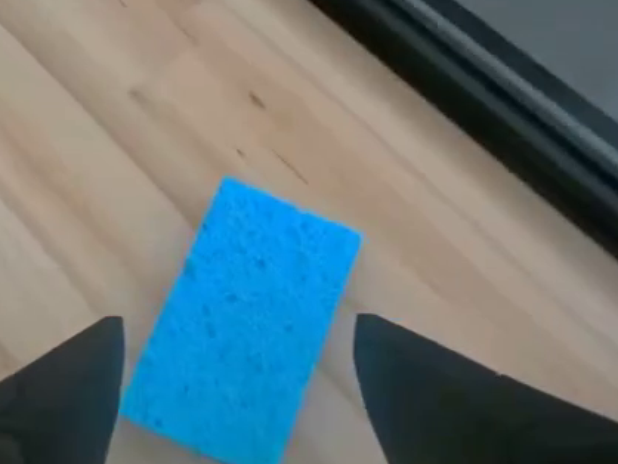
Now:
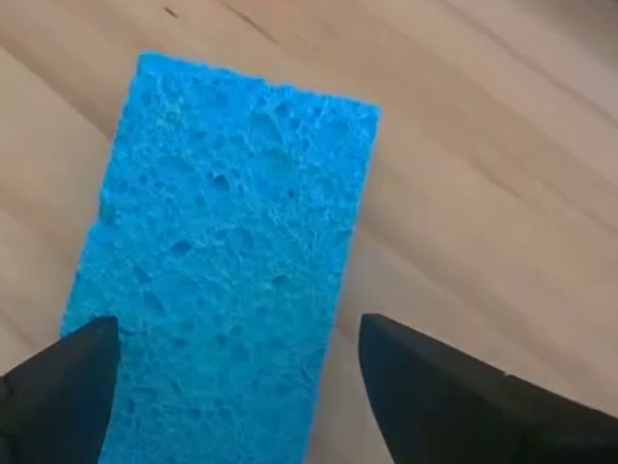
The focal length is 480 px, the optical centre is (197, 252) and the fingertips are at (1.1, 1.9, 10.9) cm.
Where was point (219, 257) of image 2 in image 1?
[253, 308]
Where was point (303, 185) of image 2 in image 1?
[310, 274]
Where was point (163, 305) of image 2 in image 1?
[216, 331]
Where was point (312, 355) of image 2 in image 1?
[302, 377]
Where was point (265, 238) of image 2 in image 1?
[283, 302]
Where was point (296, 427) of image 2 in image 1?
[287, 420]
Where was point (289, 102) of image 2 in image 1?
[308, 222]
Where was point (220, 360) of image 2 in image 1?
[247, 371]
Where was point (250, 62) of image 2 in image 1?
[287, 192]
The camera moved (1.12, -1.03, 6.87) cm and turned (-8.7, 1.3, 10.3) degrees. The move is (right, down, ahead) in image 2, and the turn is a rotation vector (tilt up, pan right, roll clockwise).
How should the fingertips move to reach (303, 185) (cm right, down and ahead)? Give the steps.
Same point in image 1: (310, 274)
Lens distortion: small
With the camera's turn undone = (310, 274) rotated by (8.7, -1.3, -10.3) degrees = (295, 182)
Shift in x = 295 - 303 = -8 px, too small to triangulate
Depth ≈ 11.0 cm
Right of the camera = (x - centre x) × depth / focal length = (303 - 197) × 11.0 / 480 = 2.4 cm
Down from the camera = (y - centre y) × depth / focal length = (185 - 252) × 11.0 / 480 = -1.5 cm
Offset = (right, down, depth) - fingertips = (2.4, -1.5, 11.0) - (1.1, 1.9, 10.9) = (1.3, -3.4, 0.1) cm
Would closing now pinch that exact spot? no
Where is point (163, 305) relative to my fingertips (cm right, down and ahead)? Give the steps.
Same point in image 1: (216, 331)
Lens distortion: small
With the camera's turn undone = (216, 331) rotated by (8.7, -1.3, -10.3) degrees = (212, 254)
Shift in y = 254 - 305 = -51 px
Pixels from centre = 254 - 252 = 2 px
Depth = (focal length × move down - pixels from centre × move ahead) / shift = (480 × (-1.03) - 2 × 6.87) / (-51) = (-494.4 - 13.74) / (-51) = -508.14 / (-51) = 10.0 cm
Right of the camera = (x - centre x) × depth / focal length = (163 - 197) × 10.0 / 480 = -0.7 cm
Down from the camera = (y - centre y) × depth / focal length = (305 - 252) × 10.0 / 480 = 1.1 cm
Offset = (right, down, depth) - fingertips = (-0.7, 1.1, 10.0) - (1.1, 1.9, 10.9) = (-1.8, -0.8, -0.9) cm
Would closing now pinch that exact spot? maybe
